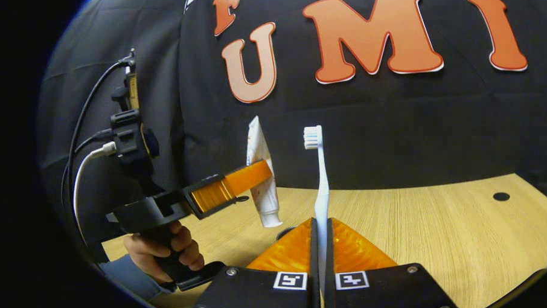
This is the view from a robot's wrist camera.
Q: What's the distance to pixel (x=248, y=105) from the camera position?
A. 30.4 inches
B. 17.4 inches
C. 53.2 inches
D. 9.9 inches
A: A
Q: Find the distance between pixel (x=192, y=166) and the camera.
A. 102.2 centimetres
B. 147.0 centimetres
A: A
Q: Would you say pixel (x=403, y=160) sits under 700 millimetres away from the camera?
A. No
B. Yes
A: B
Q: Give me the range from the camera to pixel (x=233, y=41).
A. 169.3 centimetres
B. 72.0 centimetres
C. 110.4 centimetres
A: B
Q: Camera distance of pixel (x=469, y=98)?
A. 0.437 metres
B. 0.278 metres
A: B
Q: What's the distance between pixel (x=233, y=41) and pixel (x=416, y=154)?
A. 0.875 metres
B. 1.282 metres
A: A
